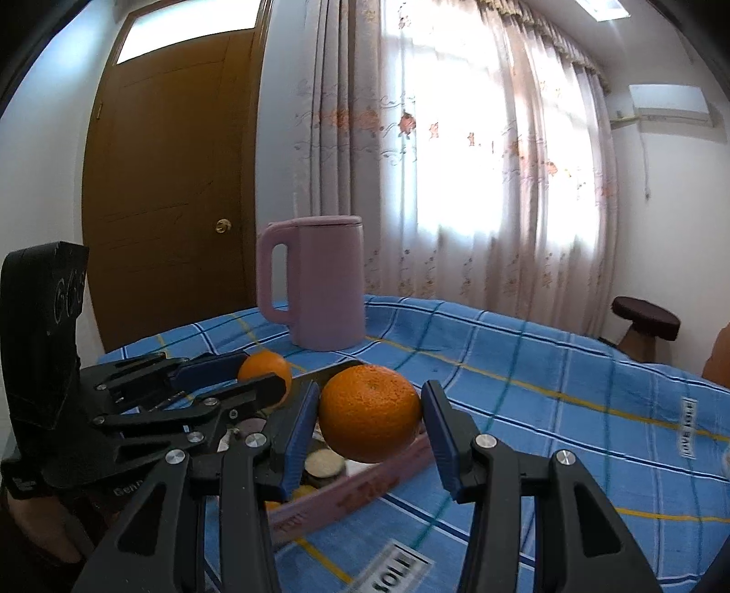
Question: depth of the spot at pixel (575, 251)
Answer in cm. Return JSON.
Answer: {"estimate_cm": 152.8}

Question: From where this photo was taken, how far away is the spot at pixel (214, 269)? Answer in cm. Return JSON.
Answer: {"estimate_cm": 97.9}

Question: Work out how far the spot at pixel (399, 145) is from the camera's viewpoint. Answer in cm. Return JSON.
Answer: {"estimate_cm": 98.6}

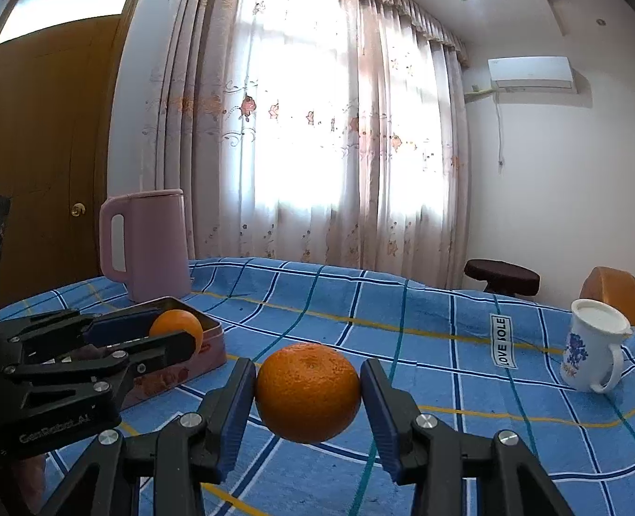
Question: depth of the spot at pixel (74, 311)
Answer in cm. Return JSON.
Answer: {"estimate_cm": 14.1}

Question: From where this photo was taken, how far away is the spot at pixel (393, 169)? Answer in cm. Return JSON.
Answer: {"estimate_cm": 170.1}

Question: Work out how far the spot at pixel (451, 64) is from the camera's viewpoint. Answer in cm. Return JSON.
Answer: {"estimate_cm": 194.9}

